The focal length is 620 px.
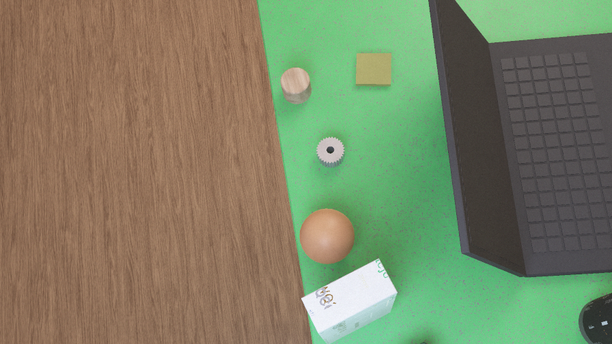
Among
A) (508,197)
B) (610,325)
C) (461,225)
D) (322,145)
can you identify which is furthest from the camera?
(322,145)

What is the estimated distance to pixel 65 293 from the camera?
170.1 centimetres

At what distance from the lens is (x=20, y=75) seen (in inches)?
76.42

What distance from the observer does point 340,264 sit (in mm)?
776

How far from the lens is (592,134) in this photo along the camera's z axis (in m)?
0.790

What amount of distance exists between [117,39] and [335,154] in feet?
4.490

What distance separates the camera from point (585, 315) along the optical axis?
70.8 cm

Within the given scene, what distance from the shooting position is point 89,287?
66.96 inches

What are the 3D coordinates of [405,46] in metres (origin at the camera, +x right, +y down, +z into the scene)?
(0.138, -0.174, 0.867)

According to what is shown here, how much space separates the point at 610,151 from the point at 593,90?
8.5 cm

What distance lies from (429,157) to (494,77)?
14.0 centimetres

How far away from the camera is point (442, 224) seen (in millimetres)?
781

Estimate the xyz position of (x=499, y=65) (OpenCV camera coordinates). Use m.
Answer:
(0.258, -0.143, 0.833)

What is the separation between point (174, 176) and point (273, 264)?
0.388 meters

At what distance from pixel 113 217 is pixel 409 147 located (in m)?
1.172

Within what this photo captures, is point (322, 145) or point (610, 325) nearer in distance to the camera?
point (610, 325)

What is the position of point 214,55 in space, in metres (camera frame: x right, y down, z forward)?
(-0.280, -0.355, 1.905)

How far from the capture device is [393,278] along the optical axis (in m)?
0.765

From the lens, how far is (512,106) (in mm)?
811

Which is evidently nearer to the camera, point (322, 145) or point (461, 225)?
point (461, 225)

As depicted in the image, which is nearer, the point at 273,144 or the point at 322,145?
the point at 322,145

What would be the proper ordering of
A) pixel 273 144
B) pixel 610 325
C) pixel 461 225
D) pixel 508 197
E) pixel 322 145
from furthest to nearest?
pixel 273 144 → pixel 322 145 → pixel 508 197 → pixel 610 325 → pixel 461 225

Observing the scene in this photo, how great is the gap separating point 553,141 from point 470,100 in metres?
0.158
